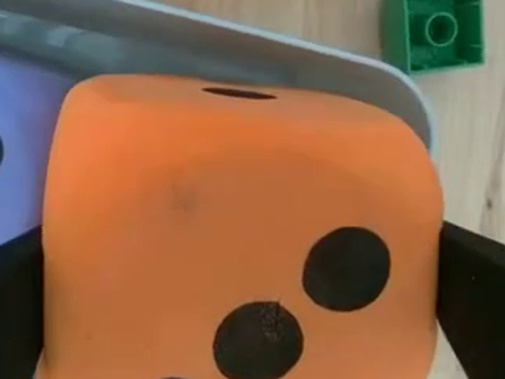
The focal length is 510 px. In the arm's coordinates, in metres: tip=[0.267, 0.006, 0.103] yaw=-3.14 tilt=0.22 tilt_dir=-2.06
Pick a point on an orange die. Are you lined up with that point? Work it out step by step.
Orange die: at (235, 257)
Spot straight below the gripper: (238, 238)
Error right in the picture ≈ -0.005 m
Error up in the picture ≈ 0.003 m
Picture right, in the arm's axes = (cos(yaw), sin(yaw)) = (cos(-3.14), sin(-3.14)) = (-1.000, -0.002)
Picture up, in the arm's axes = (-sin(yaw), cos(yaw)) = (0.002, -1.000)
Move = error right · picture right + error up · picture up = -0.005 · (-1.000, -0.002) + 0.003 · (0.002, -1.000) = (0.005, -0.003) m
Goal = tip + move = (0.267, 0.006) + (0.005, -0.003) = (0.272, 0.003) m
Distance to move = √(0.005² + (-0.003)²) = 0.006 m
Lined up (within 0.02 m)? 0.006 < 0.02, so yes
